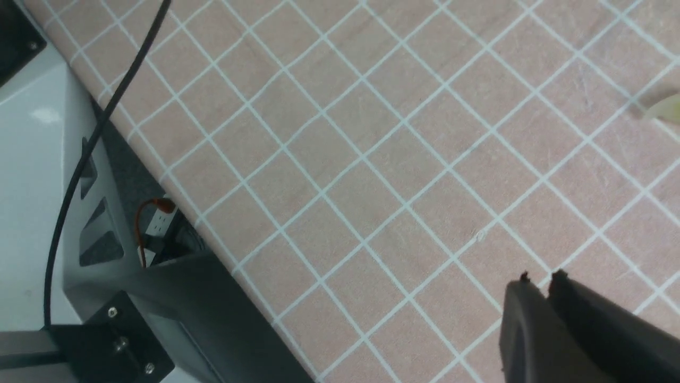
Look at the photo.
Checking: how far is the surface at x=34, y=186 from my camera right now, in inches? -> Approximately 18 in.
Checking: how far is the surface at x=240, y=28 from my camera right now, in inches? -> Approximately 16 in.
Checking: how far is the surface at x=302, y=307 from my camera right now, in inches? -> Approximately 13 in.
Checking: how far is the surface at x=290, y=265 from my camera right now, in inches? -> Approximately 14 in.
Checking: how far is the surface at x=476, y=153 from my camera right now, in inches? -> Approximately 14 in.
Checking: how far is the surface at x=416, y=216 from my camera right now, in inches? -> Approximately 13 in.
